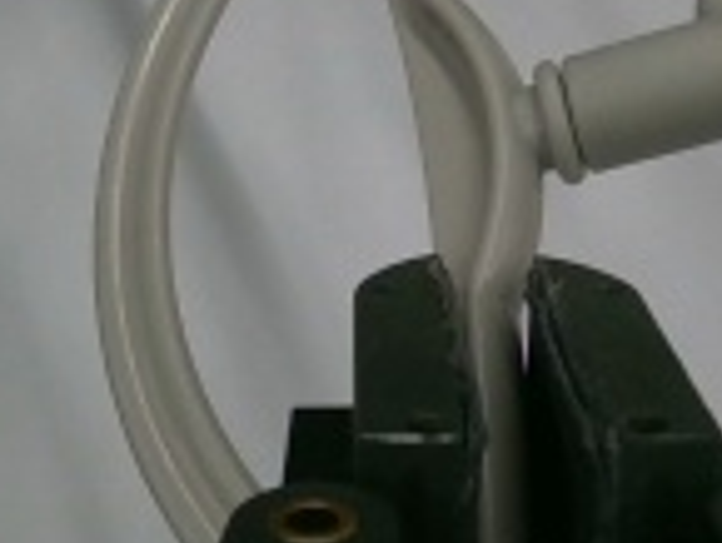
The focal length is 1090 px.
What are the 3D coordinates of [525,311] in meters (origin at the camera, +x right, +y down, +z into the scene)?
(0.014, 0.003, 0.094)

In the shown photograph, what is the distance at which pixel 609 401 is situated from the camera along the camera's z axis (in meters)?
0.078

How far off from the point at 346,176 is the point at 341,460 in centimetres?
19.3

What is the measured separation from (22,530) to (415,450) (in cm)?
17.9

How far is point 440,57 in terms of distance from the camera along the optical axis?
0.334 feet

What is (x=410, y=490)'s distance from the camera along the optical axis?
7.6 centimetres

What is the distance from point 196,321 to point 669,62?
0.176 metres

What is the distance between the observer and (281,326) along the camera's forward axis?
0.254 m

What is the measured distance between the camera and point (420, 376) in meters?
0.083

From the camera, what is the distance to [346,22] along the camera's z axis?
299mm

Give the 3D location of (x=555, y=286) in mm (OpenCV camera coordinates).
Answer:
(17, 1, 95)

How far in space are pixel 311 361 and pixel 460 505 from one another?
175 mm

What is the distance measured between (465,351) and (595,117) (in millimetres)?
23

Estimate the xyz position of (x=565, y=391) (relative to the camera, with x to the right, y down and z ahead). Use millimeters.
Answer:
(16, 9, 84)

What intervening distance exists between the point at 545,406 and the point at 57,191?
211mm

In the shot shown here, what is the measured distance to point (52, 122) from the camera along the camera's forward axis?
0.286 meters

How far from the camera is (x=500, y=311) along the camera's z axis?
0.306 feet

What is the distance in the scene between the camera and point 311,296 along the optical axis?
0.258 meters
